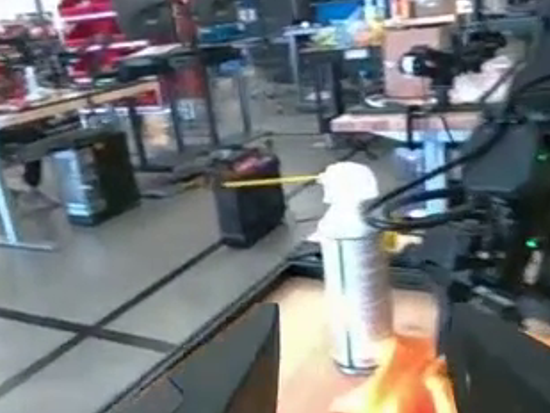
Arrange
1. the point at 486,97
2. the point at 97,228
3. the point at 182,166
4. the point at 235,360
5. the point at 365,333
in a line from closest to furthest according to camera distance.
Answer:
the point at 235,360
the point at 365,333
the point at 486,97
the point at 97,228
the point at 182,166

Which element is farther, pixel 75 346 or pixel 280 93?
pixel 280 93

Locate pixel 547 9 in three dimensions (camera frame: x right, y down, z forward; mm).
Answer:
(280, -202, 578)

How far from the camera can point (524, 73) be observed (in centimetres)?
52.7

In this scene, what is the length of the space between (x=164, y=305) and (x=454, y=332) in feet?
8.457

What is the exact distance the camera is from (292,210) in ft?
11.691

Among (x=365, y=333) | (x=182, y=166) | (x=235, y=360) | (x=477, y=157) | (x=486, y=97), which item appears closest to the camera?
(x=235, y=360)

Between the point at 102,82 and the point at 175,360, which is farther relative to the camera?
the point at 102,82

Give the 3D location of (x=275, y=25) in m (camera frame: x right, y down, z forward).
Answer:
(0.010, -1.578, 5.119)

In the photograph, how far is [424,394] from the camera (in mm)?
509

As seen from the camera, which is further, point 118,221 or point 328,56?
point 328,56

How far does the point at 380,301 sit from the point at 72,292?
252.8 cm

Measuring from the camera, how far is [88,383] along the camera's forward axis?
6.771ft

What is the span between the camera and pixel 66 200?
380.9cm

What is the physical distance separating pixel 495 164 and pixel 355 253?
0.534 ft

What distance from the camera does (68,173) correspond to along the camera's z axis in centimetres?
372.6

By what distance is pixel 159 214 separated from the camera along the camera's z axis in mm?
3875

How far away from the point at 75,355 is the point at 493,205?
211.8 centimetres

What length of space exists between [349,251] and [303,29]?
188.34 inches

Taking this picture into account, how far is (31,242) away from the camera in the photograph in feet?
11.853

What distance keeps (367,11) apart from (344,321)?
4525mm

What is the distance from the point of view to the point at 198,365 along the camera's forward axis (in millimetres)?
76

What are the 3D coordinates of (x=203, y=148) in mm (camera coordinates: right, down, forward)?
(-578, -474, 4843)
